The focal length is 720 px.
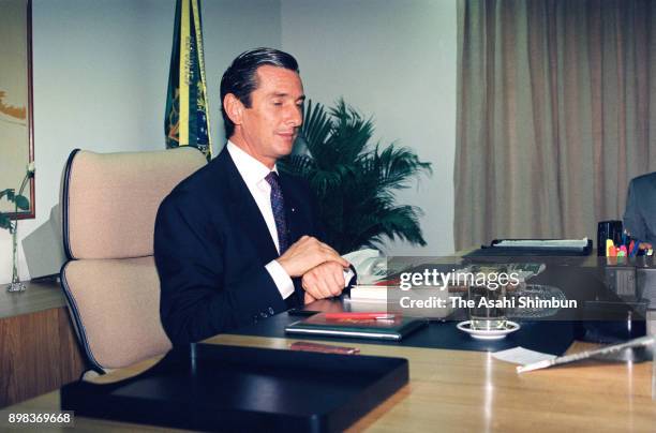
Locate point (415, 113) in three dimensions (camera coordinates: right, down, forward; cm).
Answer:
(61, -72, 498)

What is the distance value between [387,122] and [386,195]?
1.70ft

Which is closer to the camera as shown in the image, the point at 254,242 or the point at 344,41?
the point at 254,242

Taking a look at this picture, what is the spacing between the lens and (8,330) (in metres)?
2.20

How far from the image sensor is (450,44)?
192 inches

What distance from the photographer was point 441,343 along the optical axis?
1.28 meters

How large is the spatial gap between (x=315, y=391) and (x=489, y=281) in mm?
522

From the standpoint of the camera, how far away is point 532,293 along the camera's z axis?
5.38 ft

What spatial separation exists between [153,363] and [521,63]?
13.1ft

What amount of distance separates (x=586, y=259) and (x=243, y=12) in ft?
10.7

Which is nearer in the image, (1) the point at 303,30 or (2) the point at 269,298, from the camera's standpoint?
(2) the point at 269,298

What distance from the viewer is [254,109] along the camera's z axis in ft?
6.88

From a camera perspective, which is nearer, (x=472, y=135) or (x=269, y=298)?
(x=269, y=298)

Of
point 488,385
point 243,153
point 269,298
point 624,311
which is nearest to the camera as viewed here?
point 488,385

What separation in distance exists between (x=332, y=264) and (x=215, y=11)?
3195 mm

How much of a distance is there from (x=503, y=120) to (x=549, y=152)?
36 cm

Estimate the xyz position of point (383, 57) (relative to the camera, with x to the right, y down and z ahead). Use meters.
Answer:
(0.39, -1.12, 5.04)

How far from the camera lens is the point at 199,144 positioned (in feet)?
10.8

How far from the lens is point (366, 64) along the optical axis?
5.11 m

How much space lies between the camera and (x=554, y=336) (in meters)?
1.31

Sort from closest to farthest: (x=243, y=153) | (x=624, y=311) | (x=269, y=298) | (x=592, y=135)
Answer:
(x=624, y=311) < (x=269, y=298) < (x=243, y=153) < (x=592, y=135)

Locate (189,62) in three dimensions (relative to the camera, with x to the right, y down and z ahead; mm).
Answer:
(-633, -701, 3268)

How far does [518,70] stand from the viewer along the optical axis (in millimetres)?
4609
